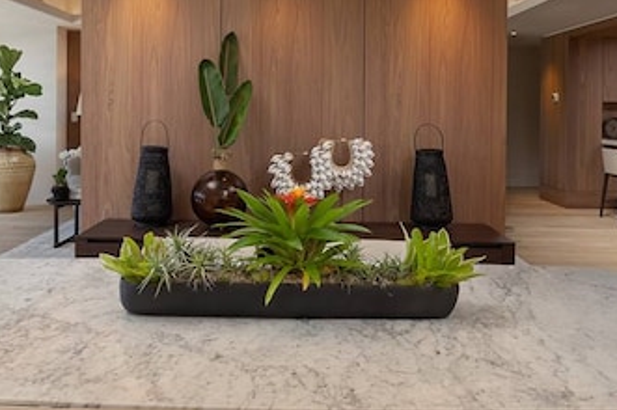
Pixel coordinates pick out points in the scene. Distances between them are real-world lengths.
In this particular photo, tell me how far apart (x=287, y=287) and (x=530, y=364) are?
587 mm

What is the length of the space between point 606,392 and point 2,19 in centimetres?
871

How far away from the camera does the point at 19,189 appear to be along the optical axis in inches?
332

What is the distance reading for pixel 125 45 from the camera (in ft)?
14.3

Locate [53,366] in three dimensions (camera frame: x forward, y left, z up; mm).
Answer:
(1360, 514, -322)

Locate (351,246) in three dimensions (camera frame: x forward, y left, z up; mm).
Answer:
(1795, -111, -108)

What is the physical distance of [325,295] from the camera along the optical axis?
1.70 meters

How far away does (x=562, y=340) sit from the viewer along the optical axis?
1599 mm

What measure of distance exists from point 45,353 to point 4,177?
7559mm

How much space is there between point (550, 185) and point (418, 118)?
20.4 ft

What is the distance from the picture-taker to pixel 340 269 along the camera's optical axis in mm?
1752

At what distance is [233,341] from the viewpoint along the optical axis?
154 centimetres

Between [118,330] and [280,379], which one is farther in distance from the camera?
[118,330]

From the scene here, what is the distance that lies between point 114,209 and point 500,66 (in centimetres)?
274

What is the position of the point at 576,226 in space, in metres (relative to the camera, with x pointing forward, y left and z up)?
(7.88, -3.06, -0.23)

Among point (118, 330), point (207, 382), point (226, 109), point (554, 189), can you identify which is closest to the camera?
point (207, 382)

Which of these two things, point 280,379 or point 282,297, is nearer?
point 280,379

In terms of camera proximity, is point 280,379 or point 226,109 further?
point 226,109

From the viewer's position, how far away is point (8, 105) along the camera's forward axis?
7984 millimetres

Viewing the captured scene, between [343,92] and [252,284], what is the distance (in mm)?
2891

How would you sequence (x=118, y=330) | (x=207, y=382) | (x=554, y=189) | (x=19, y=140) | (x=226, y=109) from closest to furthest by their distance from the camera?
(x=207, y=382) < (x=118, y=330) < (x=226, y=109) < (x=19, y=140) < (x=554, y=189)

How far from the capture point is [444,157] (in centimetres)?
446

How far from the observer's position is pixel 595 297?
1998 millimetres
